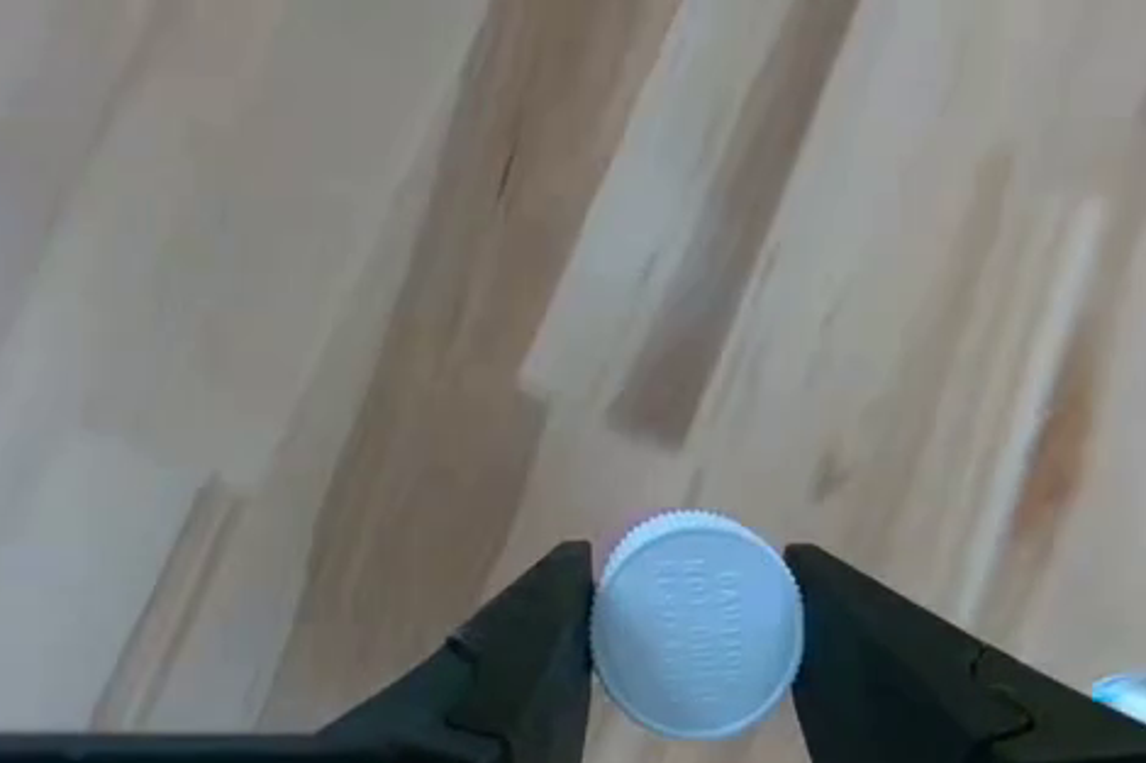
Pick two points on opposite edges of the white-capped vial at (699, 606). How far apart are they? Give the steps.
True size ~ 2.7 cm
Endpoints: (688, 740), (707, 514)
Size in pixels = sqrt((707 - 688)**2 + (740 - 514)**2) = 227 px
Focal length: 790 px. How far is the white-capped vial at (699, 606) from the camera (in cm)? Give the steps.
Depth = focal length * true size / size in pixels = 790 * 2.7 / 227 = 9.4 cm
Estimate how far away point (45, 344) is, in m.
0.18
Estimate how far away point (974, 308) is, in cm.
21.3
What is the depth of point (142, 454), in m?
0.18
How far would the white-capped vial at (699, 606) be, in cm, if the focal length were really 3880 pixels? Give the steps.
Depth = focal length * true size / size in pixels = 3880 * 2.7 / 227 = 46.1 cm
